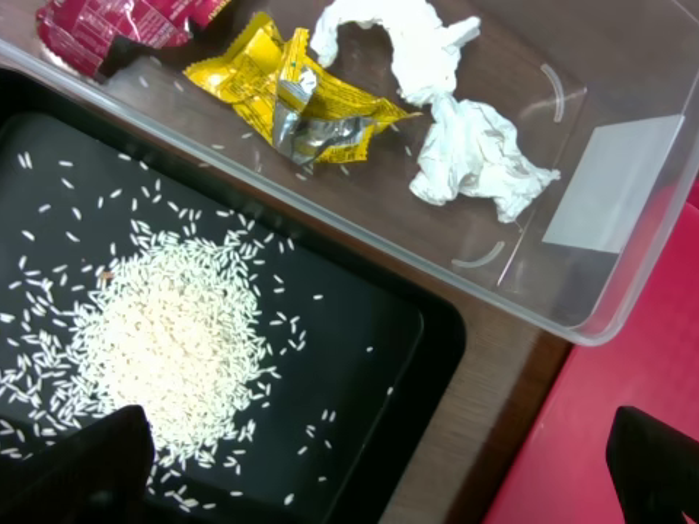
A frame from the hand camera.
the point at [484, 160] distance from viewpoint = 27.4 centimeters
estimated 3D distance, the point at [102, 424] to the point at [484, 160] = 24.2 centimeters
sensor-to-point at [102, 424] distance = 8.5 centimeters
